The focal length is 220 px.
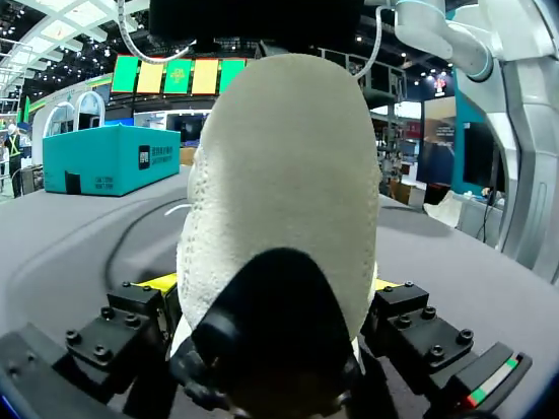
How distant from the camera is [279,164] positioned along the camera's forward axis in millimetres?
61

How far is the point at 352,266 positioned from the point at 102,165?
0.456 meters

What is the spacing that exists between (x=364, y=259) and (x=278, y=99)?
57 millimetres

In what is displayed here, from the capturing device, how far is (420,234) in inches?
10.29

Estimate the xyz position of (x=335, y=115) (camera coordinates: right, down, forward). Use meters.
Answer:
(0.018, -0.030, 0.063)

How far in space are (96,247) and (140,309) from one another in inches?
6.43

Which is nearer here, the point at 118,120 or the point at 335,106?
the point at 335,106

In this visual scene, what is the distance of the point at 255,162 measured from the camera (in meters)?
0.061

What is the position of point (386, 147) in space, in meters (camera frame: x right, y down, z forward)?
(1.414, -0.802, 2.511)

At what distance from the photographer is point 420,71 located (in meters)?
3.575

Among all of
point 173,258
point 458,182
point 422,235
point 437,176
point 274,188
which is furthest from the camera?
point 437,176

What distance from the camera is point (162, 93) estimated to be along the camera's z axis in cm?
421.7

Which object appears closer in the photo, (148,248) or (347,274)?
(347,274)

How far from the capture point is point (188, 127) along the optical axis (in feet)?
14.613

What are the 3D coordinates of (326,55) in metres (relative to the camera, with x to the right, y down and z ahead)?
(0.554, -1.783, 1.986)

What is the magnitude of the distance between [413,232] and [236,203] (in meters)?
0.298

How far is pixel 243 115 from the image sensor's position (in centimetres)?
6.1

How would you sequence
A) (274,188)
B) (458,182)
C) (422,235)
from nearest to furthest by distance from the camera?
(274,188) → (422,235) → (458,182)

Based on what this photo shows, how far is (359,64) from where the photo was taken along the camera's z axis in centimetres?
199.3

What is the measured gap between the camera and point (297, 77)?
6.1 cm

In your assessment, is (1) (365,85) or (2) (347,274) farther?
(1) (365,85)

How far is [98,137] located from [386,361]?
0.508m

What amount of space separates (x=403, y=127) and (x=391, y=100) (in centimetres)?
40.8
